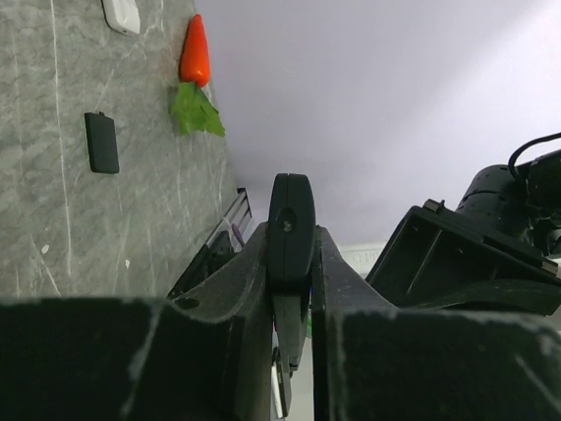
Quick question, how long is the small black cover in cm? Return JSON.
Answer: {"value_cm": 5.8}
